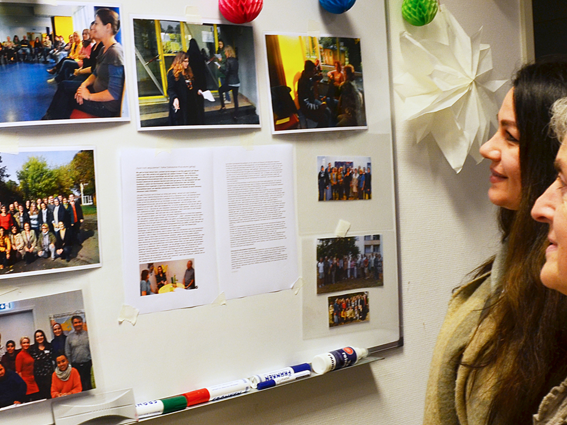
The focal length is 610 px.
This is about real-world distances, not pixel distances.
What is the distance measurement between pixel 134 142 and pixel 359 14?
0.58 meters

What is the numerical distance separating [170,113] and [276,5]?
12.5 inches

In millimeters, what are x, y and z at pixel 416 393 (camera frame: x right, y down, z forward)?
(317, 433, 1425)

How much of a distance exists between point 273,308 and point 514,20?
107cm

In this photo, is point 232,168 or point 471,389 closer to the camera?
point 471,389

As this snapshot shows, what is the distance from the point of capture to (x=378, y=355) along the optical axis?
134cm

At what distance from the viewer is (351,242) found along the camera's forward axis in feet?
4.22

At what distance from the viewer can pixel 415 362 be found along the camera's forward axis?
142 cm

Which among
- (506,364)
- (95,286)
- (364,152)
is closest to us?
(506,364)

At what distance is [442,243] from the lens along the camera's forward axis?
4.81 ft

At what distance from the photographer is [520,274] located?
867 millimetres

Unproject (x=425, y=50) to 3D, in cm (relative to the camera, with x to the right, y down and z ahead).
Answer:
(32, -36, 133)

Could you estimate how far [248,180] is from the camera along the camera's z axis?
1147mm

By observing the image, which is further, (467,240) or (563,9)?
(563,9)

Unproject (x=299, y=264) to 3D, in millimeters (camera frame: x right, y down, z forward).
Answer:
(34, 104, 1217)

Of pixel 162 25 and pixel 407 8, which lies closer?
pixel 162 25

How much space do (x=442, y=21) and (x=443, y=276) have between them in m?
0.61

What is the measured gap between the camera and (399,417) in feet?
4.59

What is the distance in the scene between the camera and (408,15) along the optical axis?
1.32 m

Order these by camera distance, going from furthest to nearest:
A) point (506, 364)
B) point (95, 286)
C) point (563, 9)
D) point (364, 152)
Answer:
point (563, 9) → point (364, 152) → point (95, 286) → point (506, 364)

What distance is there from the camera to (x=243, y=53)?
114 cm

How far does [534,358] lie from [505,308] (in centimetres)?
9

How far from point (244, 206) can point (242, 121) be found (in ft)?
0.52
